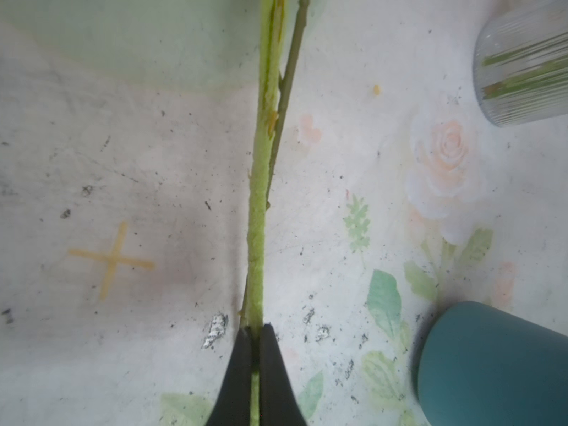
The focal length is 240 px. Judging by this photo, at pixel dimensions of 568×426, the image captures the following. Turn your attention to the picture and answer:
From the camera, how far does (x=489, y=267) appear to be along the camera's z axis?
248 millimetres

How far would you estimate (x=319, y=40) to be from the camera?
140mm

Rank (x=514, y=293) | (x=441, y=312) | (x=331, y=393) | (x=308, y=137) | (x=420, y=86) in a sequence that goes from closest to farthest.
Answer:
1. (x=308, y=137)
2. (x=331, y=393)
3. (x=420, y=86)
4. (x=441, y=312)
5. (x=514, y=293)

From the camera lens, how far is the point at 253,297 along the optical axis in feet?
0.33

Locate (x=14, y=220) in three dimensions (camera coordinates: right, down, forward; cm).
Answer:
(-10.3, 0.3, 7.9)

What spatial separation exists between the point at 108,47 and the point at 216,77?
46 mm

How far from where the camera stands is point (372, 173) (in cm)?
16.8

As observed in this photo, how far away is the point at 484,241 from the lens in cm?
24.2

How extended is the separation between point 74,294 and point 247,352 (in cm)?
7.7

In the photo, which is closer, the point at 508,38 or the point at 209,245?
the point at 209,245

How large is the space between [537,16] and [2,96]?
0.32 m

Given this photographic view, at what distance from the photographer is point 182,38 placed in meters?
0.10

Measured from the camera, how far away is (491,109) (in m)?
0.22

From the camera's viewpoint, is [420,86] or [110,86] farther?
[420,86]

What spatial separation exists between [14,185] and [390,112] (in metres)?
0.20

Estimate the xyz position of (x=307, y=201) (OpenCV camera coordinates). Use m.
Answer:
(0.013, -0.007, 0.144)

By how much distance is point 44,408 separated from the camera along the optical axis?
8.9 centimetres
